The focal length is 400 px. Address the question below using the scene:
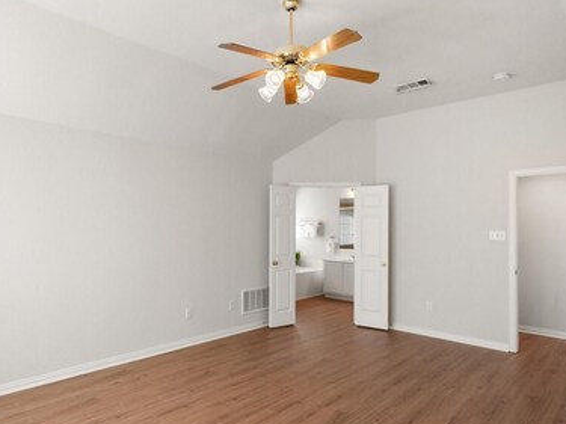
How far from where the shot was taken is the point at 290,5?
2.96 meters

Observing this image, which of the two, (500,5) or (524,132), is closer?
(500,5)

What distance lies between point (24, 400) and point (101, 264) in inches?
58.5

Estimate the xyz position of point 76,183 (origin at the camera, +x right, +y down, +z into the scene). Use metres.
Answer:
(-2.17, -0.30, 3.92)

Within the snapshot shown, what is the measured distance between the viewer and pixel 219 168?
557cm

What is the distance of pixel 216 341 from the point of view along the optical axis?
527 centimetres

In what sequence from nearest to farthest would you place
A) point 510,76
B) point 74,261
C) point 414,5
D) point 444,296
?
1. point 414,5
2. point 74,261
3. point 510,76
4. point 444,296

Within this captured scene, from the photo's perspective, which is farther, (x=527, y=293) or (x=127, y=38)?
(x=527, y=293)

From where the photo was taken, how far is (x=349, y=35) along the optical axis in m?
2.43

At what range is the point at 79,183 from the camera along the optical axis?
3.94 meters

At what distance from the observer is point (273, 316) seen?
6.06 metres

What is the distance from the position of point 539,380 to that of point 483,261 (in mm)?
1592

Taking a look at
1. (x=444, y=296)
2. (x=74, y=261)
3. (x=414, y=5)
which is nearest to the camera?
(x=414, y=5)

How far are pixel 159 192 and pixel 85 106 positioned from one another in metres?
1.34

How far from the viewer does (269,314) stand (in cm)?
604

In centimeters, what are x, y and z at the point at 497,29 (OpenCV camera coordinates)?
(170, -148, 367)

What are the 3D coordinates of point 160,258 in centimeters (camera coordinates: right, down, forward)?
(-154, 58, 475)

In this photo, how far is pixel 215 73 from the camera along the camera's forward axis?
13.9ft

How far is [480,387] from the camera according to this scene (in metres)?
4.04

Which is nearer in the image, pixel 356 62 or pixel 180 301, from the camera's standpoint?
pixel 356 62

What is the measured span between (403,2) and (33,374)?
14.7ft

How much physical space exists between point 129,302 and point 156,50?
2.71 metres

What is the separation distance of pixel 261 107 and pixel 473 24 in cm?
244
